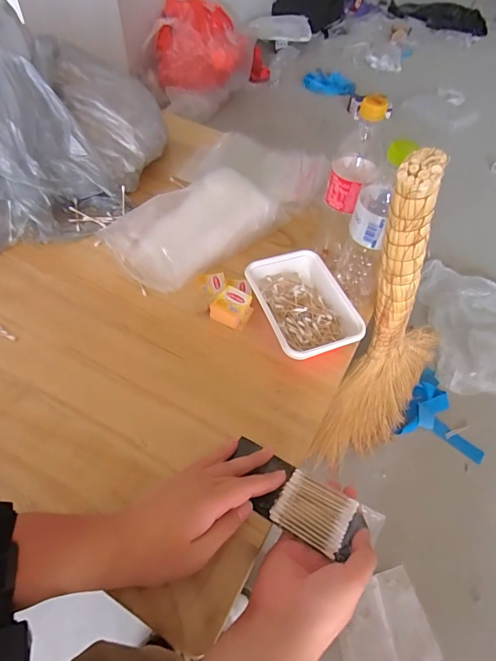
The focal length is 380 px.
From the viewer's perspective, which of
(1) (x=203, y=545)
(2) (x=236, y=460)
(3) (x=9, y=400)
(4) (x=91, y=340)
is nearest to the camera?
(1) (x=203, y=545)

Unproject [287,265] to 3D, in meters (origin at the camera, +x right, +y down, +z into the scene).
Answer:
(0.058, -0.096, 0.565)

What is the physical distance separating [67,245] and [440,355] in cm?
104.8

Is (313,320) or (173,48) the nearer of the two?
(313,320)

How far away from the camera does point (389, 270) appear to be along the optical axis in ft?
1.447

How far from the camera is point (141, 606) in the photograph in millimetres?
342

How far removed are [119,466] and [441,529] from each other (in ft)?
2.559

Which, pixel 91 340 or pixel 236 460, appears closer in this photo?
pixel 236 460

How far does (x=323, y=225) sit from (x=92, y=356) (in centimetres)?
40.2

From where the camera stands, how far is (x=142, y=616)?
337 millimetres

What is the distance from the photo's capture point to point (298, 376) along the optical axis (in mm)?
485

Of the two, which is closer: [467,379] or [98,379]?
[98,379]

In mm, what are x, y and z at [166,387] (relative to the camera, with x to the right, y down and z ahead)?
(-99, 70, 466)

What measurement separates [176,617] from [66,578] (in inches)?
4.20

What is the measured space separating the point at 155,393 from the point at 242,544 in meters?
0.192

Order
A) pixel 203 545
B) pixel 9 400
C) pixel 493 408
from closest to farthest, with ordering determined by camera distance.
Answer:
pixel 203 545
pixel 9 400
pixel 493 408

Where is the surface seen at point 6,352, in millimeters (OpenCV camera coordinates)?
(-306, 28, 486)

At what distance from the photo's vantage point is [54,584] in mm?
292

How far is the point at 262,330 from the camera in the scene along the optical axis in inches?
20.72

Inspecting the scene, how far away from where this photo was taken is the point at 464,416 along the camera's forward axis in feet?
3.413

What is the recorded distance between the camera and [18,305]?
21.07 inches

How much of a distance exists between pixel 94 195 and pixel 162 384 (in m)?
0.377

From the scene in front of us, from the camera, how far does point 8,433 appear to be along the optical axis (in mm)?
425
